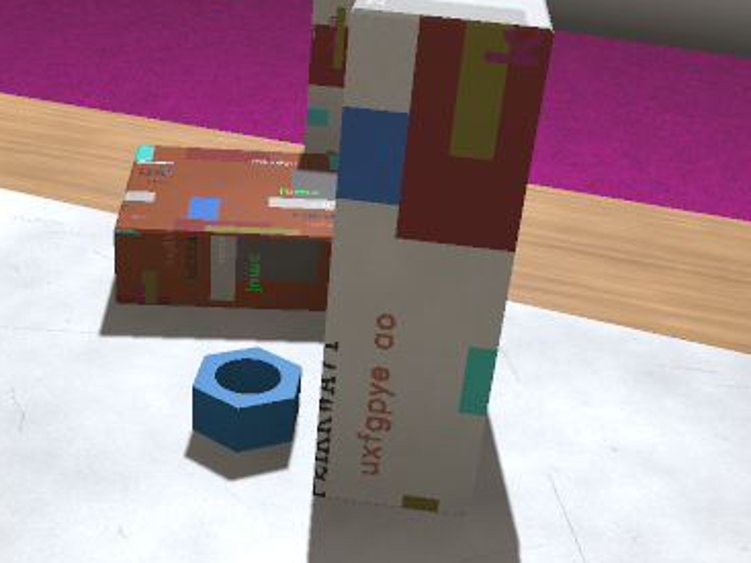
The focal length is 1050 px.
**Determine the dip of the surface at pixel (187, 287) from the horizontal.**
approximately 90°

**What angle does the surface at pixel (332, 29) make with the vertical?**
approximately 0°

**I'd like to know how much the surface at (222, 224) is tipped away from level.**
approximately 2°

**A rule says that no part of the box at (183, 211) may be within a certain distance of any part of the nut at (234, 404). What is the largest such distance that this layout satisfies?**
approximately 45 mm

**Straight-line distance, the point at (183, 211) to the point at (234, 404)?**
approximately 89 mm

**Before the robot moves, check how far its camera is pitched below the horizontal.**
approximately 27°

